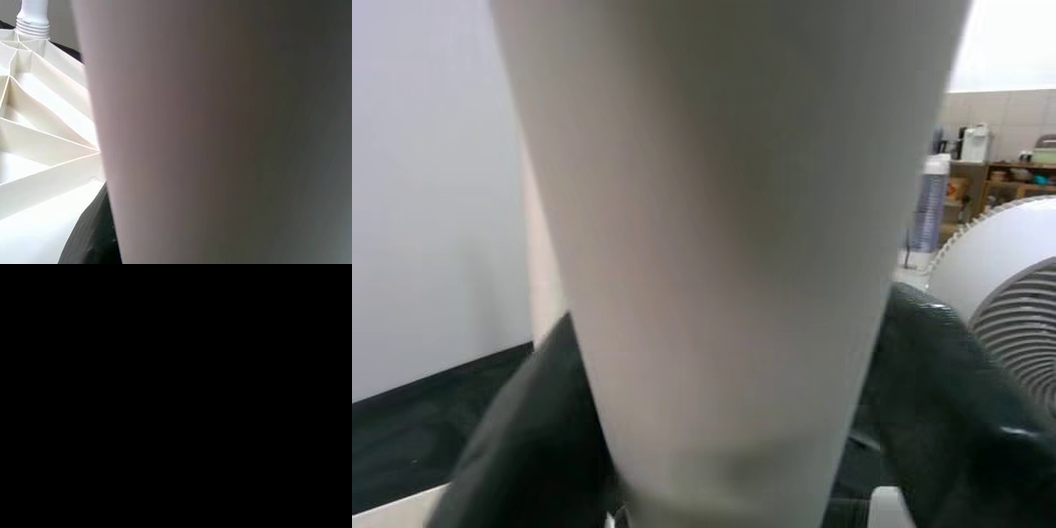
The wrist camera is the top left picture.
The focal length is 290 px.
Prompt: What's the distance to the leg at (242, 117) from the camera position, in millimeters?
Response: 49mm.

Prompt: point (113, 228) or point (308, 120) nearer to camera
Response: Point (308, 120).

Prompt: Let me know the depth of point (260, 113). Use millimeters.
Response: 48mm.

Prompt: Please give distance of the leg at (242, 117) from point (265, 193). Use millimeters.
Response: 16mm.

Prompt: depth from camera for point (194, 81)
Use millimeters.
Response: 50mm.

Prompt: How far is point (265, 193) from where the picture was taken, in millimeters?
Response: 54mm.

